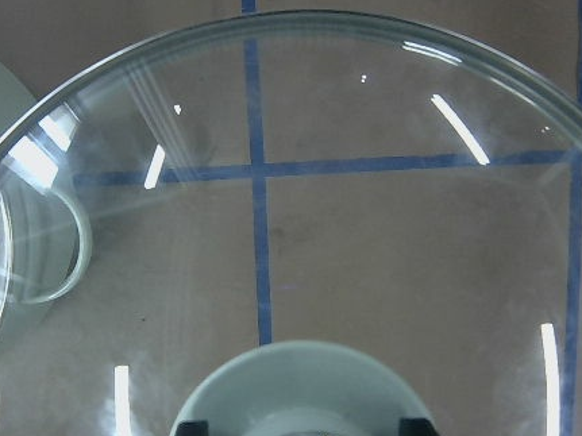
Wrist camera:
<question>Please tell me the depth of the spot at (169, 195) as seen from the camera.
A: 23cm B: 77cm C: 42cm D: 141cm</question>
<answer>C</answer>
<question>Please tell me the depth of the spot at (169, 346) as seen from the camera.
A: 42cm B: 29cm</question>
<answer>A</answer>
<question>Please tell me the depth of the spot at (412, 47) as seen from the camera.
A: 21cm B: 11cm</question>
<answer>A</answer>
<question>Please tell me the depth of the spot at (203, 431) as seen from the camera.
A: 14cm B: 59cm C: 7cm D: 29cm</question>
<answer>A</answer>
